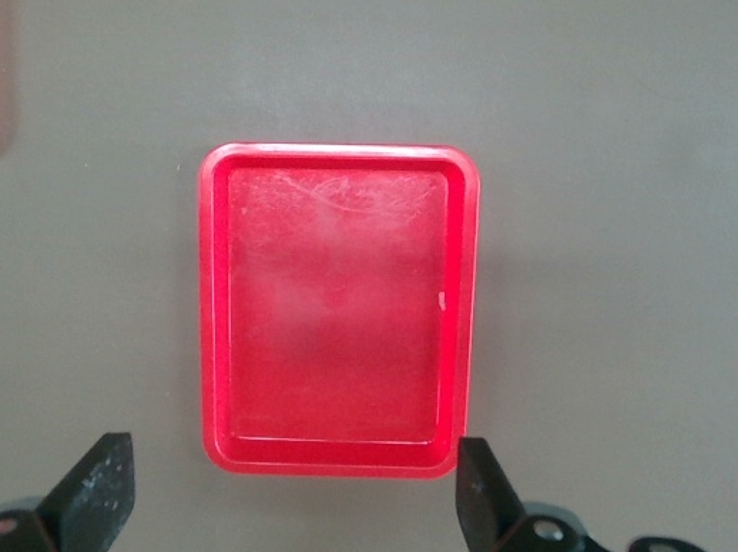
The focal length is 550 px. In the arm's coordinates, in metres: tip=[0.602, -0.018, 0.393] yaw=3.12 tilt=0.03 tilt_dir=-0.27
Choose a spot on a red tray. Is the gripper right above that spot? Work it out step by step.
Red tray: at (338, 246)
Spot straight below the gripper: (335, 264)
Error right in the picture: about 0.004 m
Error up in the picture: about 0.018 m
Picture right, in the arm's axes = (cos(yaw), sin(yaw)) = (cos(3.12), sin(3.12)) = (-1.000, 0.022)
Picture up, in the arm's axes = (-sin(yaw), cos(yaw)) = (-0.022, -1.000)
Move = error right * picture right + error up * picture up = 0.004 * (-1.000, 0.022) + 0.018 * (-0.022, -1.000) = (-0.004, -0.018) m
Target = tip + move = (0.602, -0.018) + (-0.004, -0.018) = (0.598, -0.036) m
Distance to move = sqrt((-0.004)^2 + (-0.018)^2) = 0.018 m
Lined up (within 0.02 m)? 0.018 < 0.02, so yes
